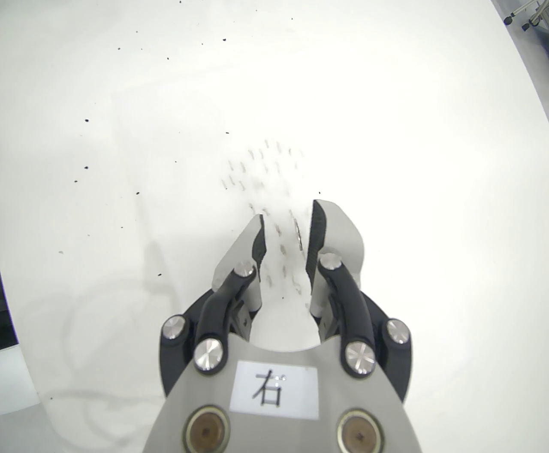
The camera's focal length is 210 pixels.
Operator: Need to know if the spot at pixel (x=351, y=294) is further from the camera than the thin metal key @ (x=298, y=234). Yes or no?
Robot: no
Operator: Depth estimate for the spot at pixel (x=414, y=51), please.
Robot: about 19.8 cm
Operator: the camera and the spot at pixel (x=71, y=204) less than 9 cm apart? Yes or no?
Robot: no
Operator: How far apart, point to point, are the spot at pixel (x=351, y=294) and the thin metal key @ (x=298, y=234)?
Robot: about 8.3 cm
